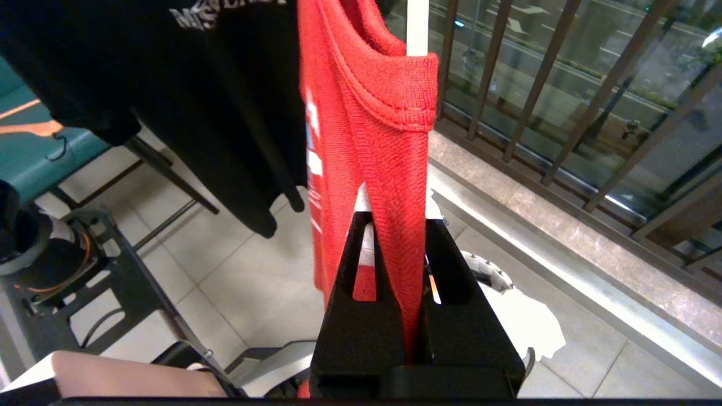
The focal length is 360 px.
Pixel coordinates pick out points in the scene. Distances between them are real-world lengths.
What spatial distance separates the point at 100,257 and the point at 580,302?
1278 millimetres

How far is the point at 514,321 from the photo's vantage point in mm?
825

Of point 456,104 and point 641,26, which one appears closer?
point 641,26

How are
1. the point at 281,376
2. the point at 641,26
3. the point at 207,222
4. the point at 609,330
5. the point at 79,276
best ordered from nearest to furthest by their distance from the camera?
the point at 79,276
the point at 641,26
the point at 281,376
the point at 609,330
the point at 207,222

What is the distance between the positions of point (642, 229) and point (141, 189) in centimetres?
183.3

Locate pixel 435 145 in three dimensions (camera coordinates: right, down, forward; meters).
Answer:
(0.234, -0.192, 1.197)

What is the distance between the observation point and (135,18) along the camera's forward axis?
448mm

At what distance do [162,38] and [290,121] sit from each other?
0.788ft

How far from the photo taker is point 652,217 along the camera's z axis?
0.896 metres

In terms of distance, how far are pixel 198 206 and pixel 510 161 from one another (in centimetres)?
122.7

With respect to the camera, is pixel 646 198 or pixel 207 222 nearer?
pixel 646 198

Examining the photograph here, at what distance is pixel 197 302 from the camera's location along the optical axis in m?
1.327

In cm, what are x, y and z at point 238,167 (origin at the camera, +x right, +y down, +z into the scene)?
(-23.1, -6.8, 67.2)

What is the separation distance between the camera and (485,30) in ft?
2.950

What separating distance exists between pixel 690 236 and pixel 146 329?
44.35 inches

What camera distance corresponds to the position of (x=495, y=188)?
110.7 centimetres

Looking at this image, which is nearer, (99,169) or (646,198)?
(646,198)

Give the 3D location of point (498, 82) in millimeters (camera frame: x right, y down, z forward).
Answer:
(363, -328, 976)

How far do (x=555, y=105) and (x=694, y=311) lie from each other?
61.3 centimetres

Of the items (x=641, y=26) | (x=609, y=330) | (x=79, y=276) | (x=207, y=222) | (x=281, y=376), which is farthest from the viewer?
(x=207, y=222)

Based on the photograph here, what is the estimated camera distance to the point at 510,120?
1.040 metres

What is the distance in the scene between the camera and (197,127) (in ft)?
1.887

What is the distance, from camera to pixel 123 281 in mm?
486
